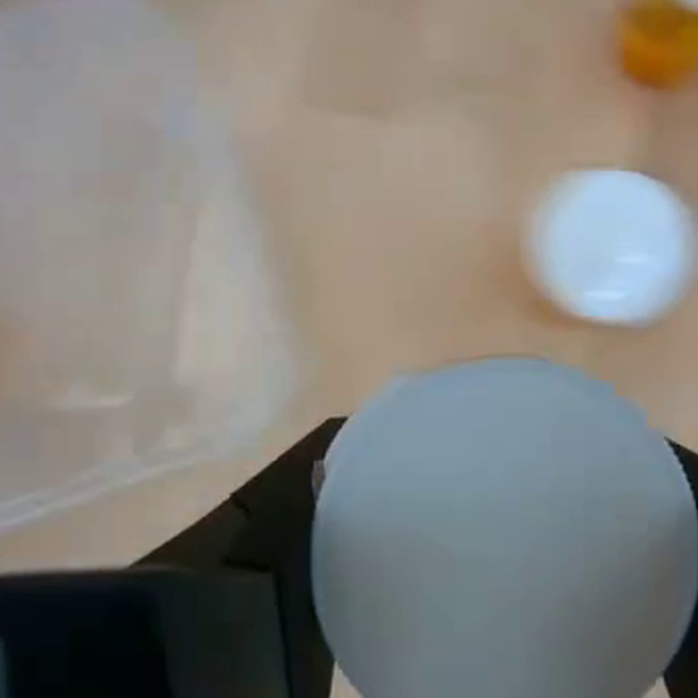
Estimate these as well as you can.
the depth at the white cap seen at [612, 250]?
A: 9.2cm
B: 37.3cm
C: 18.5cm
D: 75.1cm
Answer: C
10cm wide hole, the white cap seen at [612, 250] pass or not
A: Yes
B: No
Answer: A
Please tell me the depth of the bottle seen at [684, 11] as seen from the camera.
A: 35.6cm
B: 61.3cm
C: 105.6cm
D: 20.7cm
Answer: D
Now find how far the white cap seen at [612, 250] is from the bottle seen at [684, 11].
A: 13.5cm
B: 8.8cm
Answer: B
